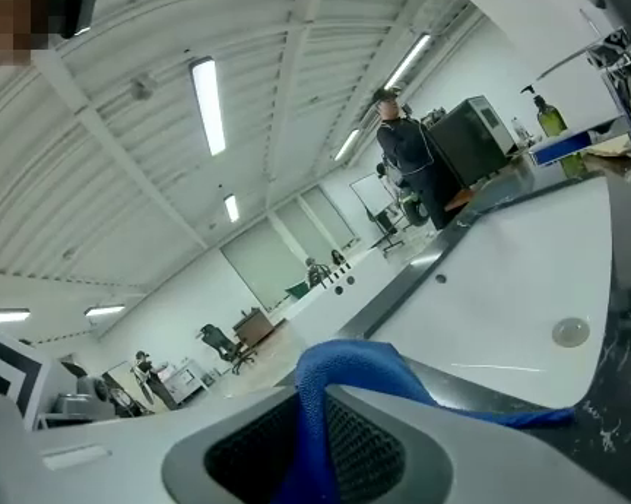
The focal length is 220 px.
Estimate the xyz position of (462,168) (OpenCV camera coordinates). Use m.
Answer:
(0.994, -0.594, 1.330)

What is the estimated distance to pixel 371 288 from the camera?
274.4 cm

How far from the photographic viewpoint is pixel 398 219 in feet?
17.166

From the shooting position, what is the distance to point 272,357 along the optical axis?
3.479m

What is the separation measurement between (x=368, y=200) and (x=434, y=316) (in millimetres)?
4905

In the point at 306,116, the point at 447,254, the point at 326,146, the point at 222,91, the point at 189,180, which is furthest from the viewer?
the point at 326,146

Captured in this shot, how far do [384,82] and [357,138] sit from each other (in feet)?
4.766

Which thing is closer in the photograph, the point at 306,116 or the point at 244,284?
the point at 306,116

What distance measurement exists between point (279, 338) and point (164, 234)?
9.632 ft

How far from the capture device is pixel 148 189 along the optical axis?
7.473ft

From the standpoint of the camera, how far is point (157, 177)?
2.366 m

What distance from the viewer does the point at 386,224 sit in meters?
5.184

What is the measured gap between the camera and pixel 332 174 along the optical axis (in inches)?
216.41

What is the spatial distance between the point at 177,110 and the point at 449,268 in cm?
256.2

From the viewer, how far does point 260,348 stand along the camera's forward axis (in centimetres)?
442.9

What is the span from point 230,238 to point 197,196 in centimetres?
166.0

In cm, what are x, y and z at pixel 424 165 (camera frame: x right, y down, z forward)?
(81.3, -66.7, 154.7)

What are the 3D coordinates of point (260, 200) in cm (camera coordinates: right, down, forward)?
(-123.3, -117.1, 493.7)

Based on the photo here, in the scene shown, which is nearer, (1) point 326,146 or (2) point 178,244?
(2) point 178,244

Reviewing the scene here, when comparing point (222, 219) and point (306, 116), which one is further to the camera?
point (222, 219)

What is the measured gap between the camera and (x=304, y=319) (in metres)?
2.507

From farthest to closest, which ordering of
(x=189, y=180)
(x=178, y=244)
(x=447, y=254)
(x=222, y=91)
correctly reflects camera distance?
(x=178, y=244) → (x=189, y=180) → (x=222, y=91) → (x=447, y=254)

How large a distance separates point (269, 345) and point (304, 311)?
2.253 metres
